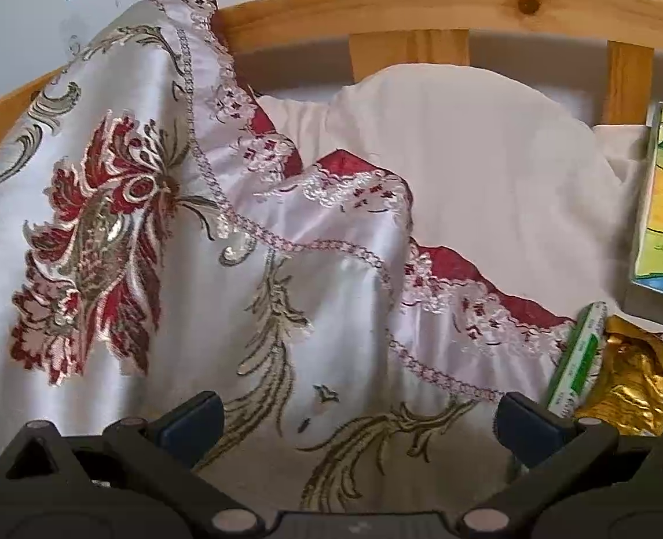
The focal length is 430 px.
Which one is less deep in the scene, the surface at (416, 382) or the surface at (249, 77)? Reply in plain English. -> Looks like the surface at (416, 382).
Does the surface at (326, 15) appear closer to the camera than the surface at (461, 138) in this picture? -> no
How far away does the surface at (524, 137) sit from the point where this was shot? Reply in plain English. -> I'd say 13.3 inches.
